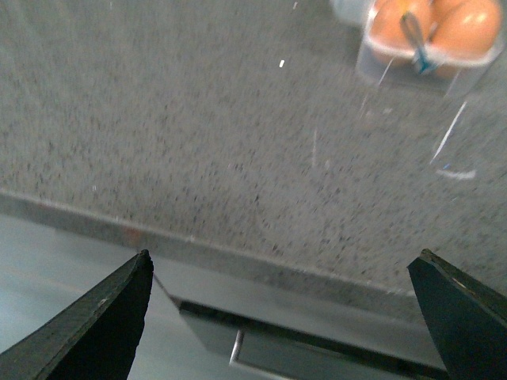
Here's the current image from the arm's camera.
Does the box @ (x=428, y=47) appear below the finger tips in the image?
No.

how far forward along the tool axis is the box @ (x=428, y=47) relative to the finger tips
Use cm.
Still 18.1 centimeters.

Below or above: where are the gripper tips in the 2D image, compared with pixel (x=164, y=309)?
In the 2D image, the gripper tips are above pixel (x=164, y=309).

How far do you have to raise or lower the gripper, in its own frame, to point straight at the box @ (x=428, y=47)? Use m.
The gripper should go 0.047 meters up.

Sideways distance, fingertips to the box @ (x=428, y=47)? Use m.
Roughly 0.123 meters to the right.

